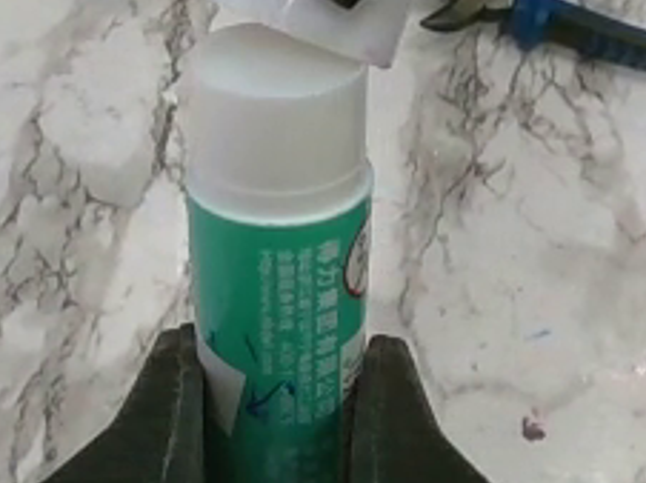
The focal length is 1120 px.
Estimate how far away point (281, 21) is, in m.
0.103
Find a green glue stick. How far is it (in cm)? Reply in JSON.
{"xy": [275, 110], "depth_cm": 10.4}
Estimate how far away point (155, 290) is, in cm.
40.6
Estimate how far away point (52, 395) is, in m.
0.386
